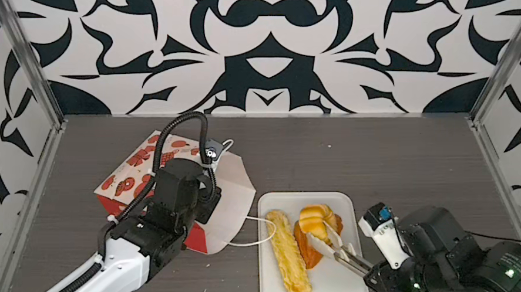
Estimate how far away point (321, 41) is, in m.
1.101
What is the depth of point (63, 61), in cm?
112.9
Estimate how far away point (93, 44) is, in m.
1.099
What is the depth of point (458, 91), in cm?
121.0
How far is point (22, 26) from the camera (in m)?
1.051
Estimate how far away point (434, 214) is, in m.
0.539
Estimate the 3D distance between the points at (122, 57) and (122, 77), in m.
0.059
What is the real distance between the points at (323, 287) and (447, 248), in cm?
42.2
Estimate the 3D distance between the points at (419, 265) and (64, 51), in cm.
95.7
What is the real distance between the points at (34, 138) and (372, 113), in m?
0.911
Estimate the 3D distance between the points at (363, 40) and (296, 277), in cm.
60.0
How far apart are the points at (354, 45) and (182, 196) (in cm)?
68.5
